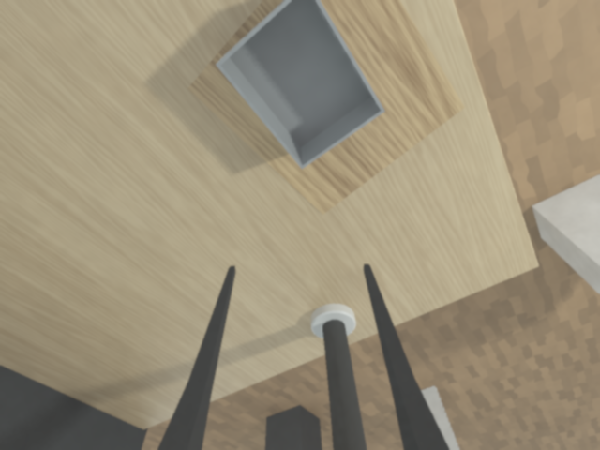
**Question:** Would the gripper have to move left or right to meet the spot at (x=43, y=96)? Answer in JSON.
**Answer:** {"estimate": "left"}

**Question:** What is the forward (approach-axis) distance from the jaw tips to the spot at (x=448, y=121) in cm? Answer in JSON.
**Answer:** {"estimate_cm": 32.2}

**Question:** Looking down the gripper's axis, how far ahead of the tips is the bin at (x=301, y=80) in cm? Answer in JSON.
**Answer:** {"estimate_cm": 31.2}

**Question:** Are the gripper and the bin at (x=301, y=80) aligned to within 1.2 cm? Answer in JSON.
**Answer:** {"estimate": false}

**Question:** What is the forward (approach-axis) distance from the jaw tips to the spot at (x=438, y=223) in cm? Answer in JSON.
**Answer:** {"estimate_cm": 32.6}

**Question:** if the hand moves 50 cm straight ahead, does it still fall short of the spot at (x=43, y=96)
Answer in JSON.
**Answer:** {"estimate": false}

